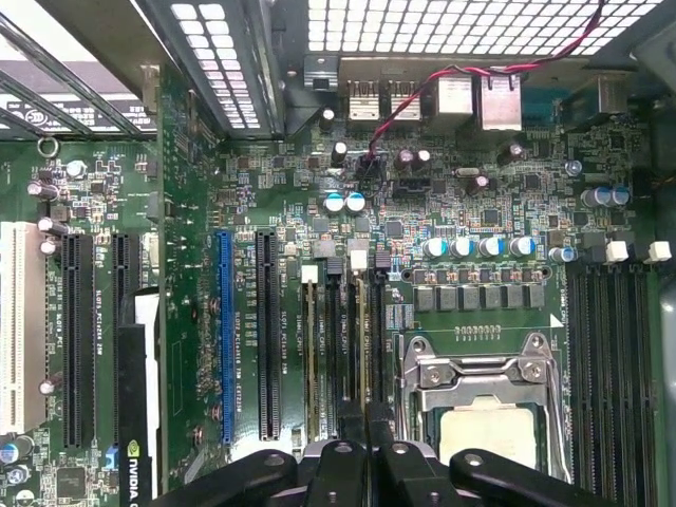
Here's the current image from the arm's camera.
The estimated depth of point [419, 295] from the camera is 18.6 centimetres.
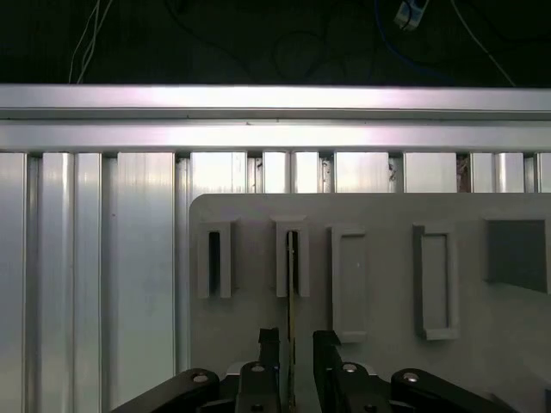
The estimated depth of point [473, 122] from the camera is 19.7 centimetres.
